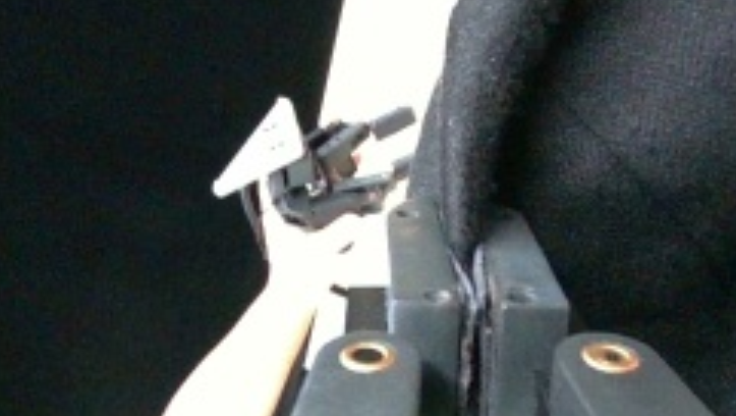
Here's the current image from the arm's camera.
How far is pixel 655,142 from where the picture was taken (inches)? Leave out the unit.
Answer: 5.0
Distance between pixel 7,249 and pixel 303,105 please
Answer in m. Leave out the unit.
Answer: 0.682
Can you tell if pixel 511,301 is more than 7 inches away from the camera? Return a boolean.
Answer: False
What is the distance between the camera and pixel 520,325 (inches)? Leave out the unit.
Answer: 3.1
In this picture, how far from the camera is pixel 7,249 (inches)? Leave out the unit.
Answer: 52.4
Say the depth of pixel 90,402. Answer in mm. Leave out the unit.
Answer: 1489
